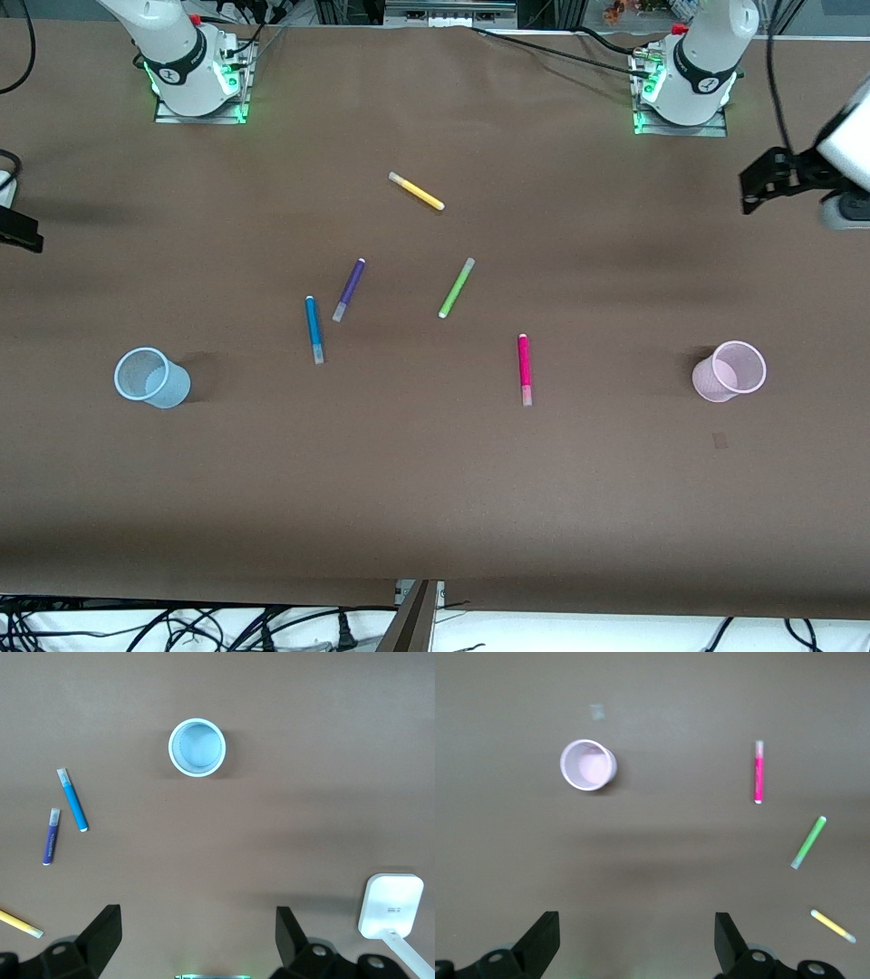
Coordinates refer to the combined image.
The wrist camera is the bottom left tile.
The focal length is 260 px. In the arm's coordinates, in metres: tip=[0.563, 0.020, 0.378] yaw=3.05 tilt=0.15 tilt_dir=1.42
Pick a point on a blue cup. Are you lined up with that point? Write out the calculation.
Blue cup: at (198, 747)
Spot straight below the gripper: (213, 795)
Offset right in the picture ≈ -0.027 m
Offset up in the picture ≈ 0.094 m
Picture right, in the arm's axes = (cos(yaw), sin(yaw)) = (cos(3.05), sin(3.05)) = (-0.996, 0.091)
Picture up, in the arm's axes = (-sin(yaw), cos(yaw)) = (-0.091, -0.996)
Move = offset right * picture right + offset up * picture up = -0.027 * (-0.996, 0.091) + 0.094 * (-0.091, -0.996) = (0.018, -0.096) m
Target = tip + move = (0.563, 0.020) + (0.018, -0.096) = (0.581, -0.076) m
Length of the move = sqrt(0.018^2 + (-0.096)^2) = 0.098 m
Lined up (within 0.02 m)? 0.098 >= 0.02, so no
